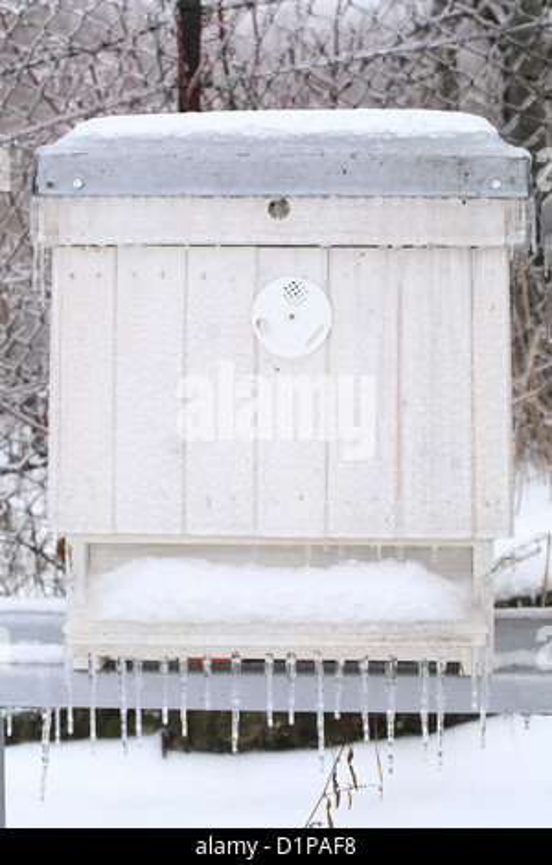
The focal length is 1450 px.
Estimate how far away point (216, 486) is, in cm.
148.9
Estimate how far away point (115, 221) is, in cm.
148.0
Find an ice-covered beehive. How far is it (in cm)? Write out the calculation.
Location: (278, 381)
Endpoints: (278, 657), (284, 116)
Apparent size = sqrt((284 - 278)**2 + (657 - 116)**2) = 541 px
Physical size ~ 55.4 cm
Distance from the camera = focal length * physical size / apparent size = 1450 * 55.4 / 541 = 148.5 cm
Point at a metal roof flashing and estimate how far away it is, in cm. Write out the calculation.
Location: (284, 157)
Endpoints: (37, 157), (527, 157)
Apparent size = 527 - 37 = 490 px
Physical size ~ 49.8 cm
Distance from the camera = focal length * physical size / apparent size = 1450 * 49.8 / 490 = 147.4 cm
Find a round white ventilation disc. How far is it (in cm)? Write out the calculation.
Location: (291, 317)
Endpoints: (289, 356), (293, 276)
Apparent size = sqrt((293 - 289)**2 + (356 - 276)**2) = 80 px
Physical size ~ 8.1 cm
Distance from the camera = focal length * physical size / apparent size = 1450 * 8.1 / 80 = 146.8 cm
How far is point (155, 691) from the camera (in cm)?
155.1
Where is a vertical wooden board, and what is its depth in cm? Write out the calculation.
Location: (219, 391)
Endpoints: (219, 247), (219, 534)
Apparent size = 534 - 247 = 287 px
Physical size ~ 29.4 cm
Distance from the camera = focal length * physical size / apparent size = 1450 * 29.4 / 287 = 148.5 cm
